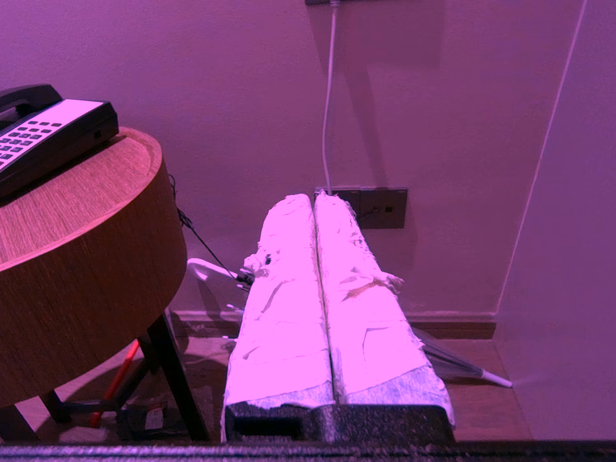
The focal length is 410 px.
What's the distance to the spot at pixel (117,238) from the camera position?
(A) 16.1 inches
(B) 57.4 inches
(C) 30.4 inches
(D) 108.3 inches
(A)
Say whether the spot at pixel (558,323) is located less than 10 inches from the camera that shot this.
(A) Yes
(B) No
(B)
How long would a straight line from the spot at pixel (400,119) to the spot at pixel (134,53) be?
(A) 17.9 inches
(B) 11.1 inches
(A)
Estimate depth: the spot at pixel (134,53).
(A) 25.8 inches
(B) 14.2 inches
(A)
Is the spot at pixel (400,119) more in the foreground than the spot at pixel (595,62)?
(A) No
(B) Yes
(A)
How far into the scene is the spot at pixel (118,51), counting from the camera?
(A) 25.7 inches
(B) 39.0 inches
(A)
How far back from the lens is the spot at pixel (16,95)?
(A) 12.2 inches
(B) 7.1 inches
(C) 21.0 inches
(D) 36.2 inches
(C)
